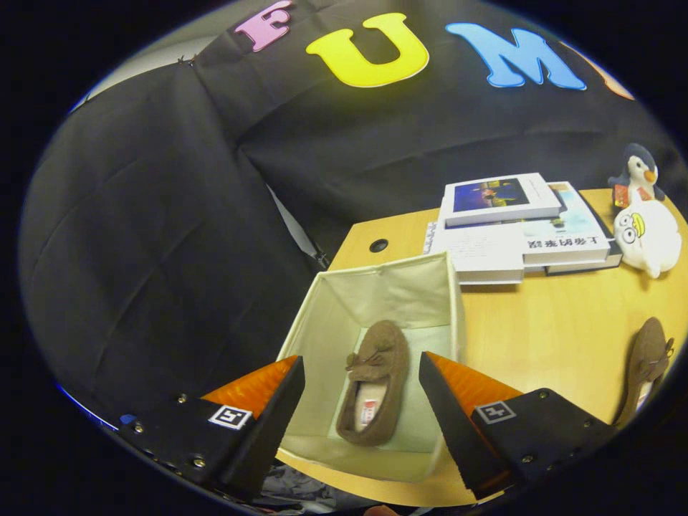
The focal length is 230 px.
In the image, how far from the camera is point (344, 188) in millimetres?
812

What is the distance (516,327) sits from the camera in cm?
27.1

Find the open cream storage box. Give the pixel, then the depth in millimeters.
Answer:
(390, 287), 313 millimeters

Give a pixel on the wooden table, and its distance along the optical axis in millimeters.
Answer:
(555, 337), 214 millimeters

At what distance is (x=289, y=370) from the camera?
120mm

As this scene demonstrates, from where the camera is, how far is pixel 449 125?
508 mm

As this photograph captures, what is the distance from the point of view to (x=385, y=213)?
82.1cm

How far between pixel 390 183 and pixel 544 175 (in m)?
0.51

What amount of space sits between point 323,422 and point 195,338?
570mm

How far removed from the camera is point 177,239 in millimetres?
624

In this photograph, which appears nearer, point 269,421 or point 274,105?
point 269,421

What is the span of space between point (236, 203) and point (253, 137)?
318 millimetres

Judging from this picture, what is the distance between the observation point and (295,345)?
26.9 cm

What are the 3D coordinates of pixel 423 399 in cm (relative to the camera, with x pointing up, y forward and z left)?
(-22.5, 25.6, -10.6)

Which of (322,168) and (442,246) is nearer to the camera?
(442,246)

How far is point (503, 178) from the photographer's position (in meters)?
0.43

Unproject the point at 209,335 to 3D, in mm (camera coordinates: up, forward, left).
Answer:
(-286, 654, 454)

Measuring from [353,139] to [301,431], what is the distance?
0.83 metres

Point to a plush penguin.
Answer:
(645,222)

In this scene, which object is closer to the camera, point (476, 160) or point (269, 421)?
point (269, 421)
